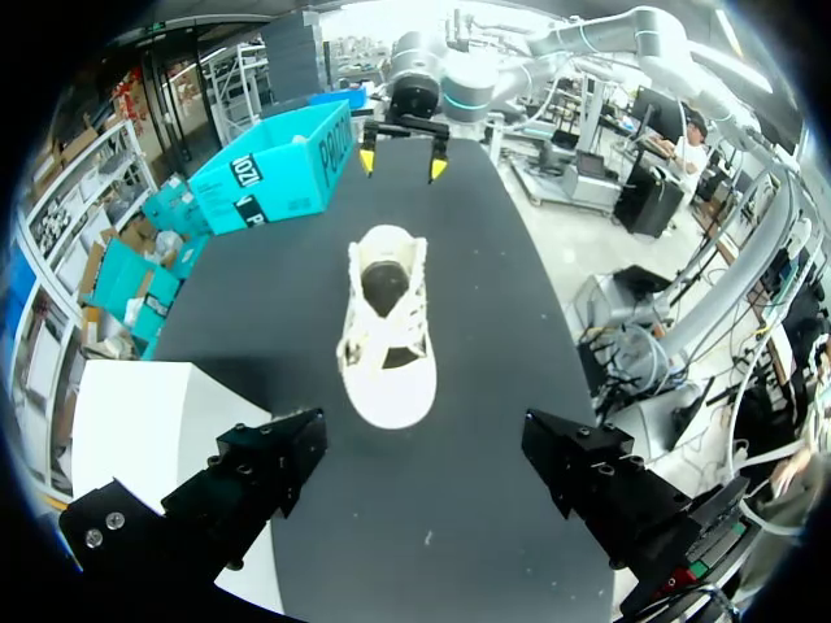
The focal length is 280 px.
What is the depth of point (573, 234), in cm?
164.2
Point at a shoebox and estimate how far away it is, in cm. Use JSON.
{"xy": [278, 174], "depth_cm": 39.0}
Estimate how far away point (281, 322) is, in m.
0.338
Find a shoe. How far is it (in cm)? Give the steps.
Position in the image: (384, 349)
Opposite edges: (344, 330), (427, 324)
Span in pixels = sqrt((427 - 344)**2 + (330 - 324)**2) = 83 px
Physical span ~ 8.0 cm
Distance from the camera = focal length * physical span / span in pixels = 280 * 8.0 / 83 = 27.0 cm
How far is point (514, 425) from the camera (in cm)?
27.3
